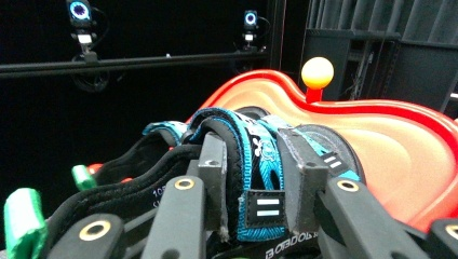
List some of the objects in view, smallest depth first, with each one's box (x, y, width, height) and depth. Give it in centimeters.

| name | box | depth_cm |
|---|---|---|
| orange plastic tray | [201, 70, 257, 161] | 19.2 |
| yellow ball | [301, 57, 33, 33] | 24.5 |
| black metal rail | [0, 52, 267, 27] | 84.0 |
| motion capture camera | [244, 11, 13, 19] | 139.9 |

